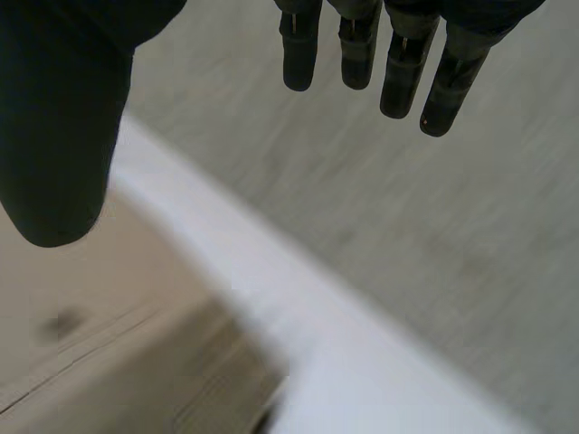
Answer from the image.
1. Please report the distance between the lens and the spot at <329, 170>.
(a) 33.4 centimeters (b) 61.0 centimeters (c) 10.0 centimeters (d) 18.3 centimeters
b
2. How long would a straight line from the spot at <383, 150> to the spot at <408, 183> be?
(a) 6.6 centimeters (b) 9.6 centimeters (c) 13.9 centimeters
a
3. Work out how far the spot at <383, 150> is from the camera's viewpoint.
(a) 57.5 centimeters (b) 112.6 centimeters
a
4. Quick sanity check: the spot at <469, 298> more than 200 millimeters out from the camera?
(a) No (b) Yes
b
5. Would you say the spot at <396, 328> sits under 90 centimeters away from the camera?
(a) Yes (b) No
a
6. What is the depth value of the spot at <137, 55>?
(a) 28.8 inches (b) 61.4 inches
a
